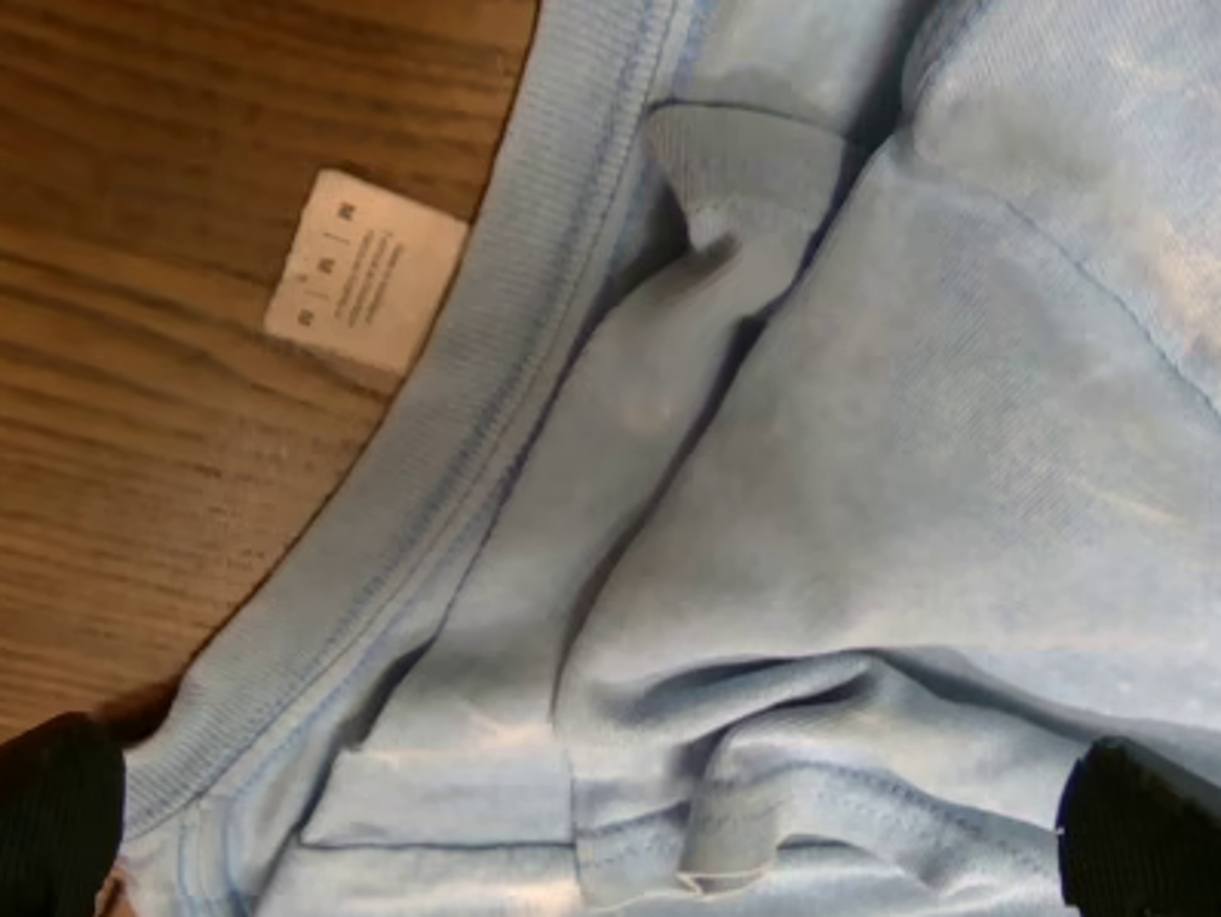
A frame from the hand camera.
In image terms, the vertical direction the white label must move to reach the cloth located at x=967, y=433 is down.
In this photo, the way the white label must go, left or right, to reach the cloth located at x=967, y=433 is right.
